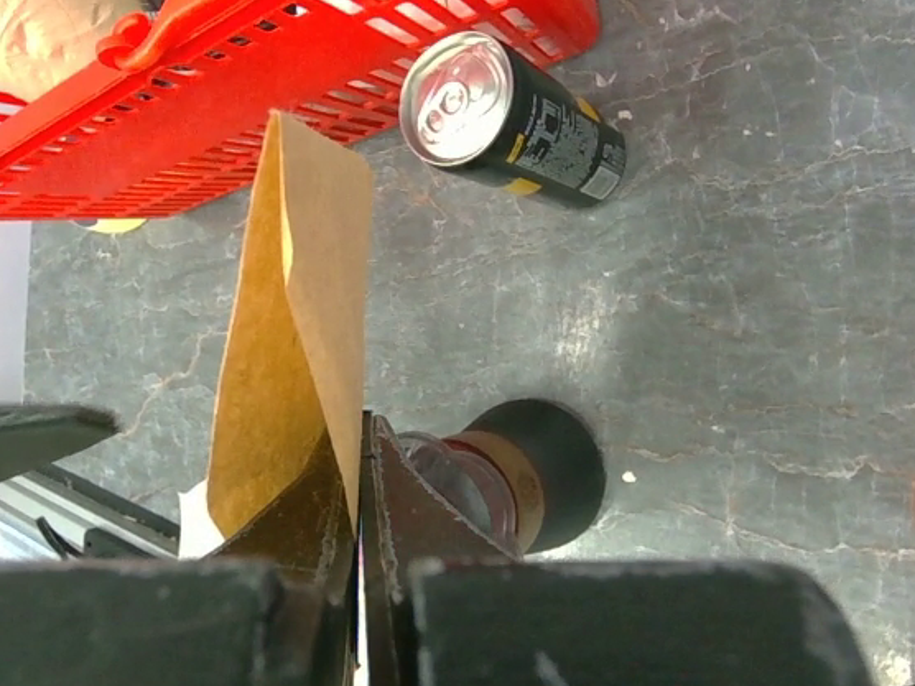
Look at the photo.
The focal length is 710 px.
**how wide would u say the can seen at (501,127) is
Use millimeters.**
51 millimeters

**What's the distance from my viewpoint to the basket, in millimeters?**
293 millimeters

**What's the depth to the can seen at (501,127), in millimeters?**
281 millimeters

